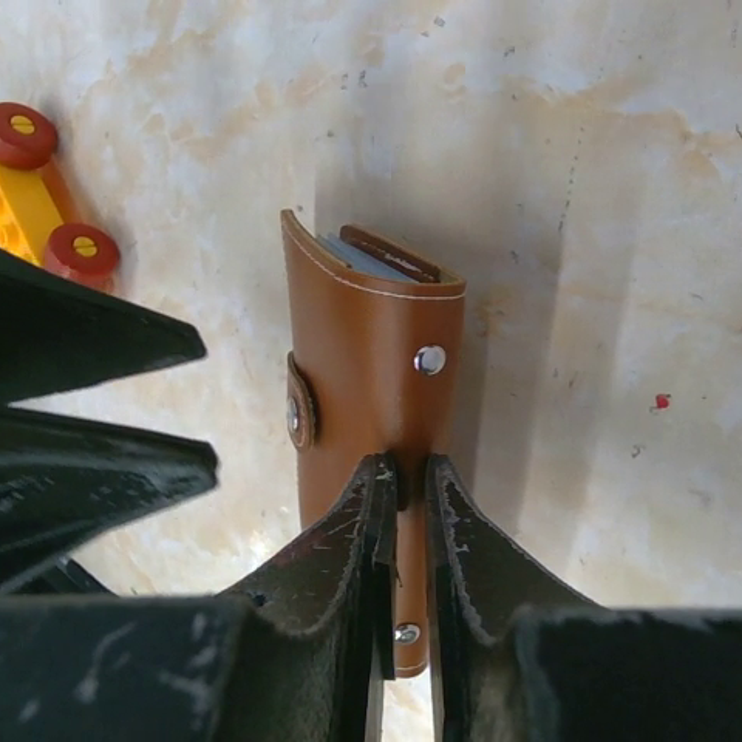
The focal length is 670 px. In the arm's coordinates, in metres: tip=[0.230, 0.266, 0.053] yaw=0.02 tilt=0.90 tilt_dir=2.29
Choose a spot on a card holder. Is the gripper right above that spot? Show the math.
Card holder: pixel (368, 350)
Where the gripper would land: (508, 426)
Offset right in the picture ≈ -0.007 m
Offset up in the picture ≈ 0.027 m
Picture right, in the arm's axes = (cos(yaw), sin(yaw)) = (cos(0.02), sin(0.02)) = (1.000, 0.020)
Picture up, in the arm's axes = (-sin(yaw), cos(yaw)) = (-0.020, 1.000)
Move = offset right · picture right + offset up · picture up = -0.007 · (1.000, 0.020) + 0.027 · (-0.020, 1.000) = (-0.008, 0.027) m
Target = tip + move = (0.230, 0.266) + (-0.008, 0.027) = (0.222, 0.293) m
Length of the move = √((-0.008)² + 0.027²) = 0.028 m
Lined up (within 0.02 m)? 0.028 ≥ 0.02, so no
